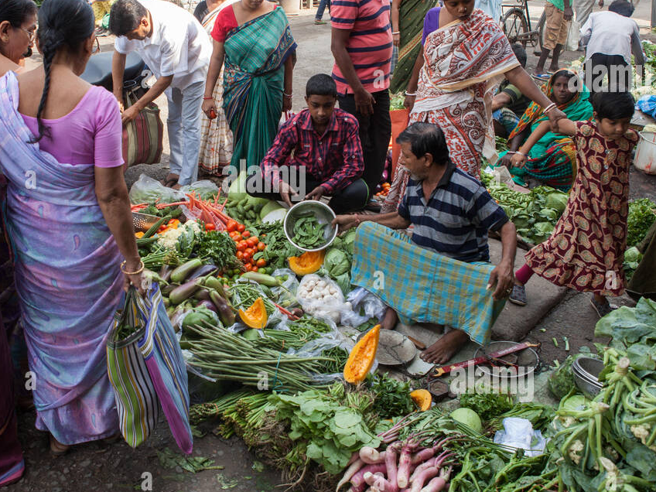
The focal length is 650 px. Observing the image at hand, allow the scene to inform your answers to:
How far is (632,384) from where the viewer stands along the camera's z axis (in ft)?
7.59

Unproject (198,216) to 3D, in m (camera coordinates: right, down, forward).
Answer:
(-0.89, -0.20, 4.44)

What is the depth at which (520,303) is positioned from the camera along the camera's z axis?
420cm

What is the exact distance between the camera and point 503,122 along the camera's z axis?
6.75 meters

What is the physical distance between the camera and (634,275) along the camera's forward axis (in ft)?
13.3

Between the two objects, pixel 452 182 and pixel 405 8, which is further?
pixel 405 8

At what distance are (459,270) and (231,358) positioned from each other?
1254 mm

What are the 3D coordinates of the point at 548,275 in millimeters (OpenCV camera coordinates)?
(1260, 163, 3935)

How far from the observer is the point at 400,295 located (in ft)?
12.1

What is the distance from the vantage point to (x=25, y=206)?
2.43 metres

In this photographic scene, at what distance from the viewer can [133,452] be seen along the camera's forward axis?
2.88m

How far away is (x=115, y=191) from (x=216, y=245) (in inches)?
63.4

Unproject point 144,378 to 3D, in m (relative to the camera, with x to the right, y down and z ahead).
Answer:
(-0.72, 0.52, 2.54)

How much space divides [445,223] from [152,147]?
2.90 meters

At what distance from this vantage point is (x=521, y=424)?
2934mm

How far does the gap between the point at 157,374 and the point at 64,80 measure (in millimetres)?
1192

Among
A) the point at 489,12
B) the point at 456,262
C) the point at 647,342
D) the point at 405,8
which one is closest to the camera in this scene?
the point at 647,342

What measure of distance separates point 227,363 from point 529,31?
9652mm

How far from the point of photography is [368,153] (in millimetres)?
4965

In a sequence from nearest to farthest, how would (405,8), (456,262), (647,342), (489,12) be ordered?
(647,342)
(456,262)
(405,8)
(489,12)

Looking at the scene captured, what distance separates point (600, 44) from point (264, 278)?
4.90m

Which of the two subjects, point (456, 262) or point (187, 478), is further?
point (456, 262)

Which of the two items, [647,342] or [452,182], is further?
[452,182]
